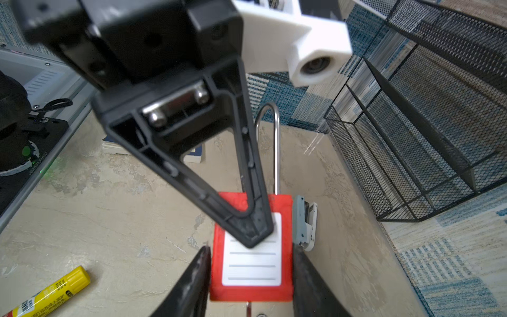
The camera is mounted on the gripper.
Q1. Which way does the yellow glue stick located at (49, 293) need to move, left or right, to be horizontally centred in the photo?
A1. right

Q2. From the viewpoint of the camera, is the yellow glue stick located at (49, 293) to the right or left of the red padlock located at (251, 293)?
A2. left

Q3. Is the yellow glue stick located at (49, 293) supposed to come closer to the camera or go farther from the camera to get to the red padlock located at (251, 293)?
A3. closer

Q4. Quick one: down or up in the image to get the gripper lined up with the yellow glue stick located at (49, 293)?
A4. down

